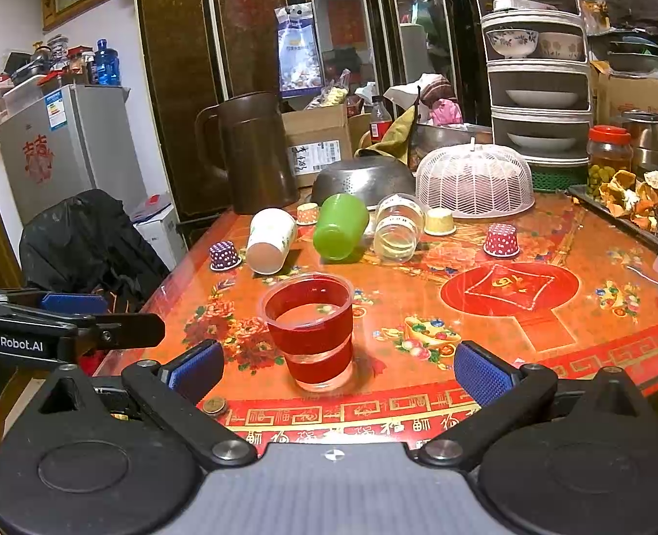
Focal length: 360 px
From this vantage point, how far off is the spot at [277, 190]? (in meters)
0.763 m.
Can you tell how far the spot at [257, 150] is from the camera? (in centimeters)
71.8 cm.
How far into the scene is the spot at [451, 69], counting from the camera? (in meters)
1.194 m.
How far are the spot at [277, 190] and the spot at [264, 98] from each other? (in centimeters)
20.2 cm.
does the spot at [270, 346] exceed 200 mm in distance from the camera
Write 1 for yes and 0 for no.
1
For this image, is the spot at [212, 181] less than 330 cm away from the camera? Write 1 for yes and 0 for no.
1
